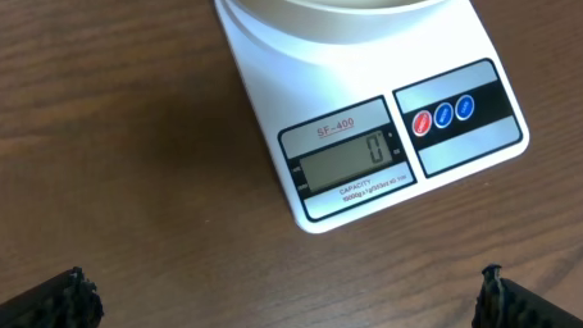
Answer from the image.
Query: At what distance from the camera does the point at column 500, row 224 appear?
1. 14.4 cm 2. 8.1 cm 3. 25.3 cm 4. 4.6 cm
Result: 3. 25.3 cm
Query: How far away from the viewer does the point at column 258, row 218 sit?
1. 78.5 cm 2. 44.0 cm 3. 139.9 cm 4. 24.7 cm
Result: 4. 24.7 cm
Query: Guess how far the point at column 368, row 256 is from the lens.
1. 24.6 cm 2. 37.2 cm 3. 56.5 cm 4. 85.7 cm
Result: 1. 24.6 cm
